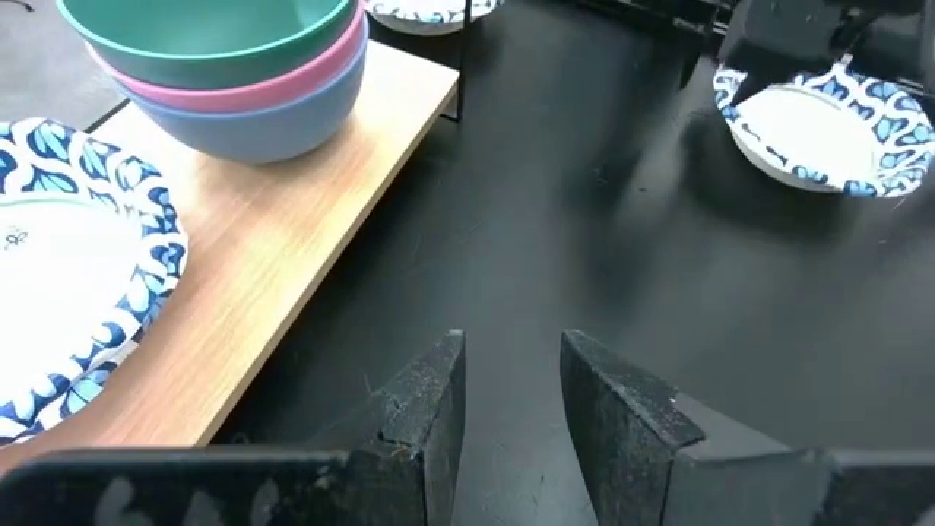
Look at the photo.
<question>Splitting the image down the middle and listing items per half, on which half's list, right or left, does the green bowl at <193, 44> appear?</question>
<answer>Left</answer>
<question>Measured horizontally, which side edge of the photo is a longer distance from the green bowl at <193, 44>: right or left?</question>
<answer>Right</answer>
